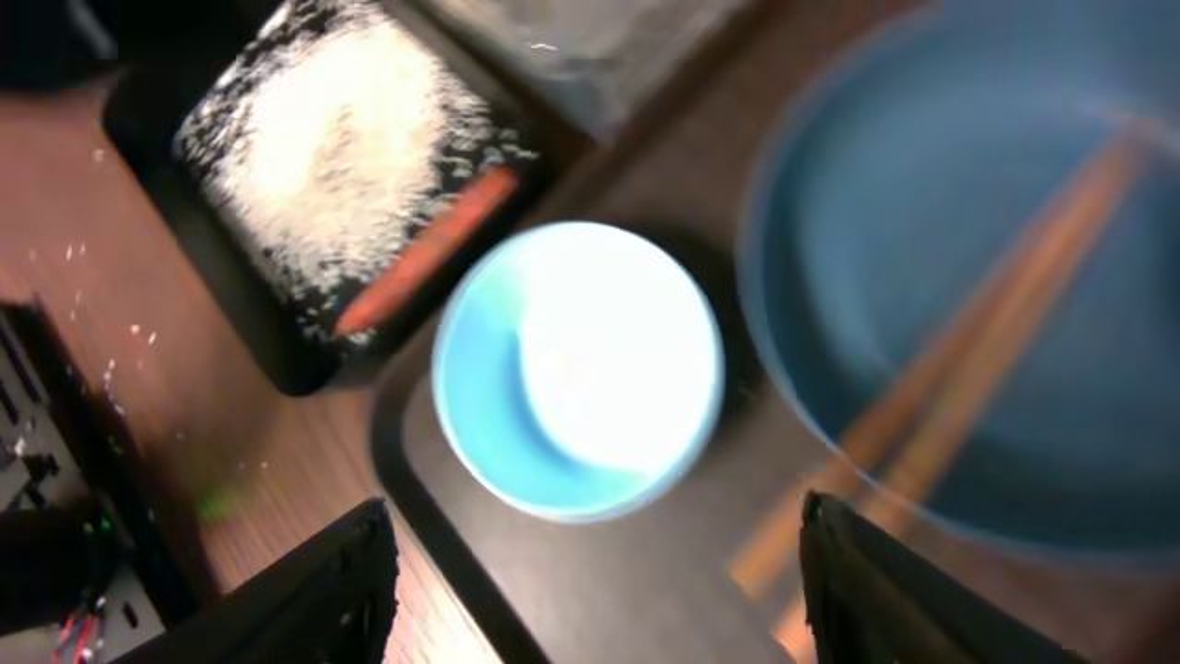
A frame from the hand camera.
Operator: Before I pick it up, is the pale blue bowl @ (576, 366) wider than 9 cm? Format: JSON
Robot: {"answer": true}
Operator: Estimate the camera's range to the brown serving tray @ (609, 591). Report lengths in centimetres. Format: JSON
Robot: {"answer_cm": 26.8}
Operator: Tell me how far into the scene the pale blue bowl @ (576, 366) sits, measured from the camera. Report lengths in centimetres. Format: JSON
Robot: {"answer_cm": 29.0}
